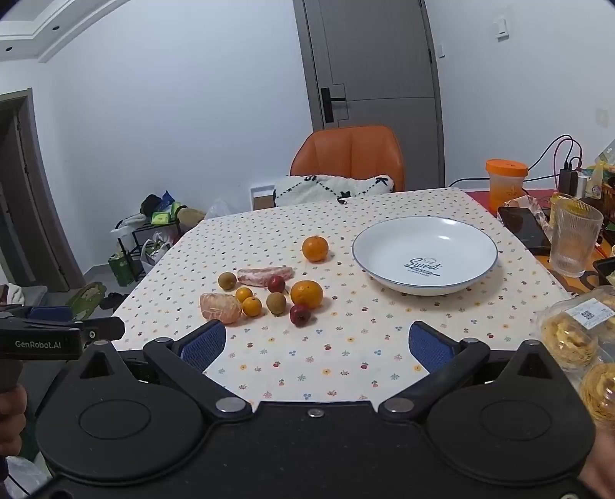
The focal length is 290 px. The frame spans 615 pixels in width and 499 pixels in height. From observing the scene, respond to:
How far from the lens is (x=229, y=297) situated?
34.0cm

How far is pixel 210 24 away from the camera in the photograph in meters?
1.37

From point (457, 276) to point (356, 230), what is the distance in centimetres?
23.4

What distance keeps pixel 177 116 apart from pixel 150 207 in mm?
682

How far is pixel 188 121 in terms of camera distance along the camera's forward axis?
5.574ft

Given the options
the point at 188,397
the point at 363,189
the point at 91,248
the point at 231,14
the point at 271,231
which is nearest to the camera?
the point at 188,397

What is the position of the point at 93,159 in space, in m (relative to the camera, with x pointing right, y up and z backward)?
(-1.854, 0.792, -1.765)

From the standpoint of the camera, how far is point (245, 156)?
1834 mm

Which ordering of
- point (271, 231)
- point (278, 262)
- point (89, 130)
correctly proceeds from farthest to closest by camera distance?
point (89, 130)
point (271, 231)
point (278, 262)

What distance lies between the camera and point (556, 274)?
31.8 cm

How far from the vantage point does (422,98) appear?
5.299ft

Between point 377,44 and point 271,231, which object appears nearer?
point 271,231

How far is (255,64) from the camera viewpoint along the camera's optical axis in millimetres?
1540

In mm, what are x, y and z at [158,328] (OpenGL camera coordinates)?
(-219, -104, -350)

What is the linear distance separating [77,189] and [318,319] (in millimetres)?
2728

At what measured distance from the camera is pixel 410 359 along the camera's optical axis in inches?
10.11

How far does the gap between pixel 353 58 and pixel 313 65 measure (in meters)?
0.26

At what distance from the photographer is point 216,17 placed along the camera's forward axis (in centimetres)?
135.0

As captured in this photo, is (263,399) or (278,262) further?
(278,262)

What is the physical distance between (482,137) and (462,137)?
9.38 inches

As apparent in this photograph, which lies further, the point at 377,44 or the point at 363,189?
the point at 377,44

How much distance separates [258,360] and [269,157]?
1747mm

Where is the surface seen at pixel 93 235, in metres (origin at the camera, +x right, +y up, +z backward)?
(-2.083, 0.176, -2.091)
